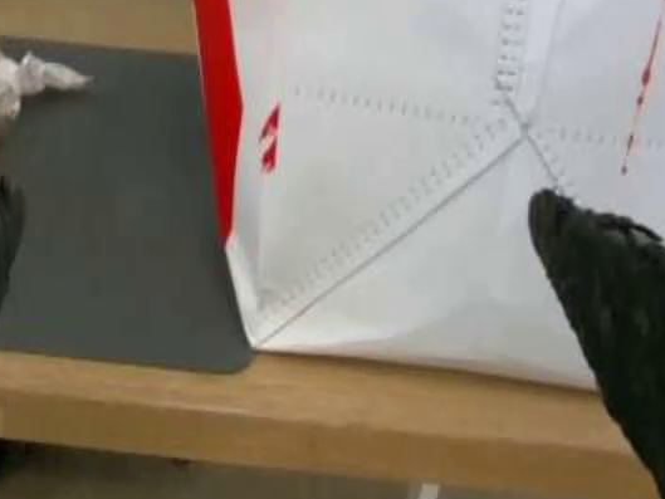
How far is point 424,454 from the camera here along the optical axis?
0.911ft

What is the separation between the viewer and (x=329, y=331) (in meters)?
0.285

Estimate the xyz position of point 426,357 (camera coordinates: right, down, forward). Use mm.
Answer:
(40, 36, 290)

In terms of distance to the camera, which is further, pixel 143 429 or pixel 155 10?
pixel 155 10

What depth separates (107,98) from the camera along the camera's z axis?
49.4 centimetres

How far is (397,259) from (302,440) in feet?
0.235

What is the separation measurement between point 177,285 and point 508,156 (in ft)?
0.553

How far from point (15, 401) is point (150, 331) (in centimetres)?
6.6

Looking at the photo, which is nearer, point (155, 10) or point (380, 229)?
point (380, 229)

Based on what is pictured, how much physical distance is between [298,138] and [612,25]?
0.124 m

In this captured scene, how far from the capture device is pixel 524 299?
0.282 m

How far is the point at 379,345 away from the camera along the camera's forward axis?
0.939 ft

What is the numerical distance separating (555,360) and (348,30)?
144mm

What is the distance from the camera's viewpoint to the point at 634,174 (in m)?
0.269

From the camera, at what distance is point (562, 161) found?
0.867 ft

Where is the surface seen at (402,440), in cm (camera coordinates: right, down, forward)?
(2.8, 6.1, 27.4)

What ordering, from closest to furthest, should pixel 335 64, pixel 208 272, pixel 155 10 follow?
pixel 335 64 → pixel 208 272 → pixel 155 10

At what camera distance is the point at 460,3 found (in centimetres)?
24.5

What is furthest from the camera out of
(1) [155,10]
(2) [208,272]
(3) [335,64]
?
(1) [155,10]

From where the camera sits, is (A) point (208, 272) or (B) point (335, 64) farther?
(A) point (208, 272)

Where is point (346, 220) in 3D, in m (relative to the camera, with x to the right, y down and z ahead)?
(0.005, -0.010, 0.270)

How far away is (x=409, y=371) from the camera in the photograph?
299 millimetres

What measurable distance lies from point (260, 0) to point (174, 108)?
0.272m
